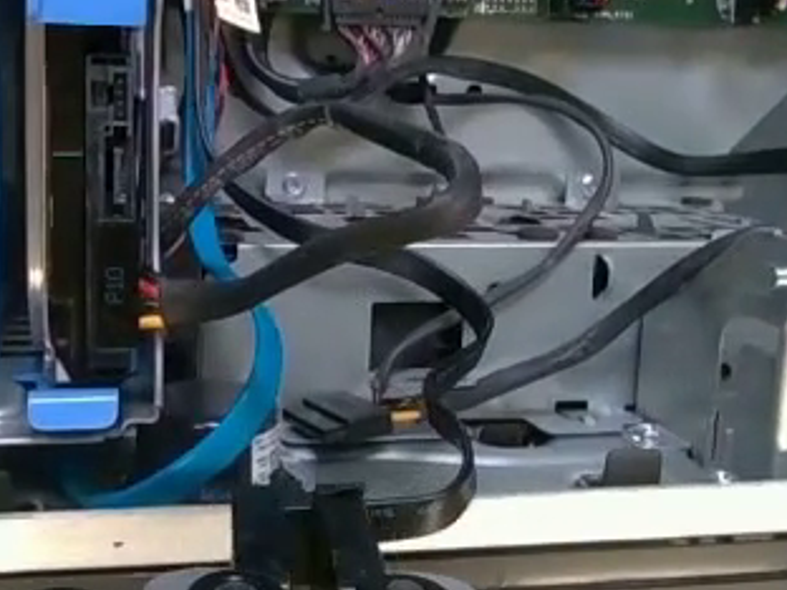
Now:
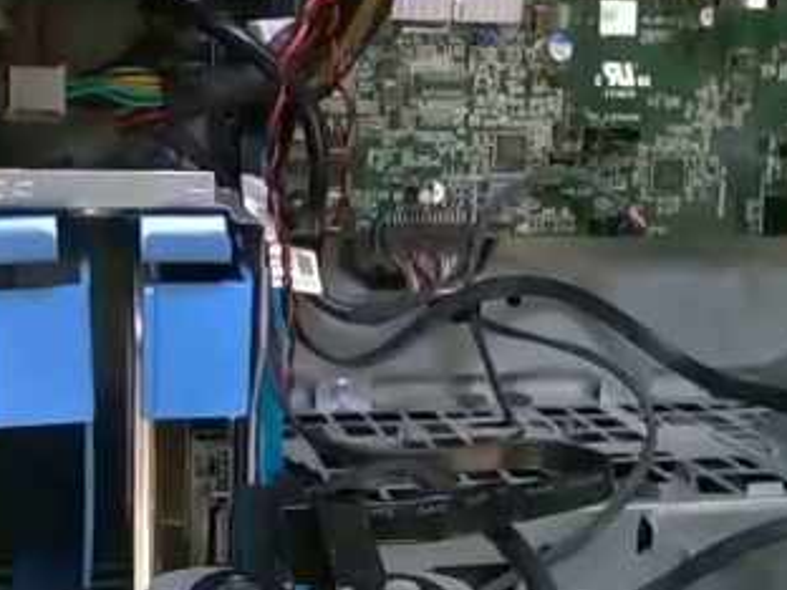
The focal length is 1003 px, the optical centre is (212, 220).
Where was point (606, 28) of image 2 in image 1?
out of view
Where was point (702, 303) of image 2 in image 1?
[672, 103]
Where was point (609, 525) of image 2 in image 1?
[561, 261]
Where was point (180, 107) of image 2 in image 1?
out of view
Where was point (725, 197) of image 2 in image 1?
out of view
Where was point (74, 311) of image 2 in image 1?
out of view
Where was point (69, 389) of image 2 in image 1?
out of view
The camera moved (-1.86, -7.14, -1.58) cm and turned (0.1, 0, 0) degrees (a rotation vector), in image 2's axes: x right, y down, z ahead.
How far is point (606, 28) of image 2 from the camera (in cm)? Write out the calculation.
In image 1: out of view, so can't triangulate
Depth by eye ~ 33.4 cm
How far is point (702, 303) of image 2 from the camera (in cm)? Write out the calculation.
In image 1: (672, 103)
Lens distortion: small
Without the rotation = (672, 103) rotated by (-0.1, 0, 0) degrees = (672, 105)
Parallax in y = 105 - 303 = -198 px
Pixels from centre = 105 - 220 = -115 px
Depth = (focal length * move down - pixels from centre * move ahead) / parallax = (1003 * (-7.14) - (-115) * (-1.58)) / (-198) = (-7161.42 - 181.7) / (-198) = -7343.12 / (-198) = 37.1 cm
